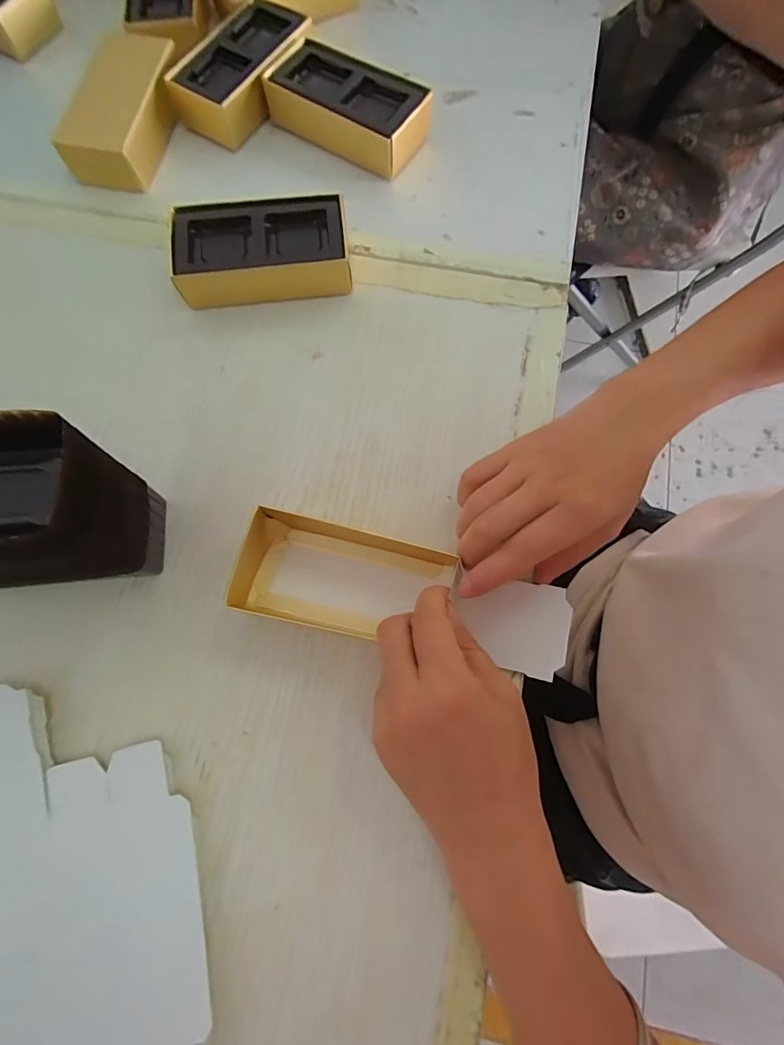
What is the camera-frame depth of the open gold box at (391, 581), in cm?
25.3
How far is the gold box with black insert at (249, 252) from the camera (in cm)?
31.1
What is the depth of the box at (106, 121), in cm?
34.8
